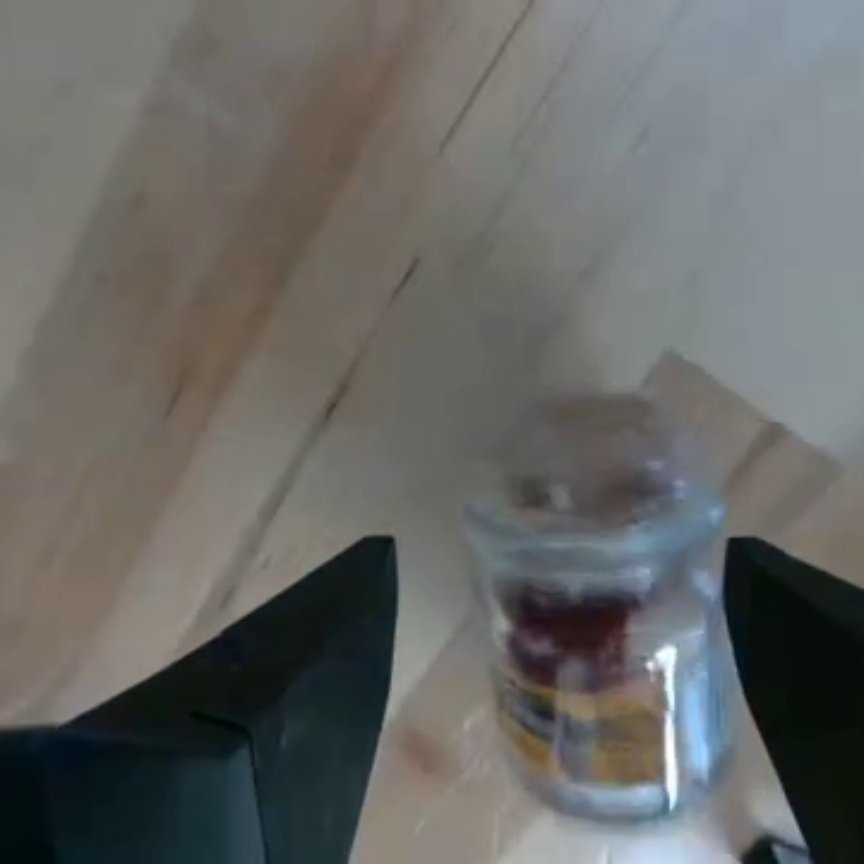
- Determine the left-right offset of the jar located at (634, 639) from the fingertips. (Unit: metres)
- Right 0.011 m.
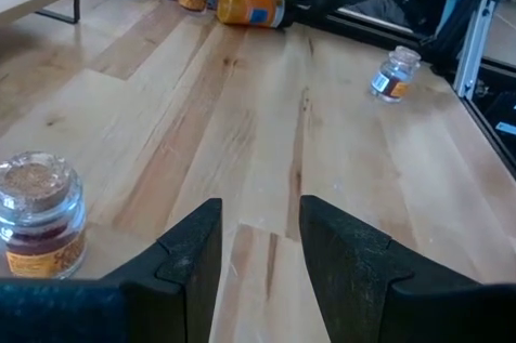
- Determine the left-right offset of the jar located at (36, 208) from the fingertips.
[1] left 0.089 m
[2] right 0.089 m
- 1
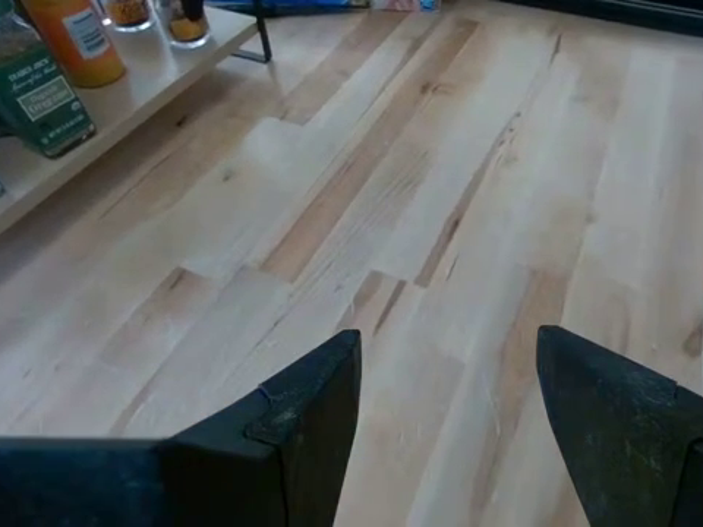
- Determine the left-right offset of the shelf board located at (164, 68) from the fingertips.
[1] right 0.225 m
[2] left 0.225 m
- 2
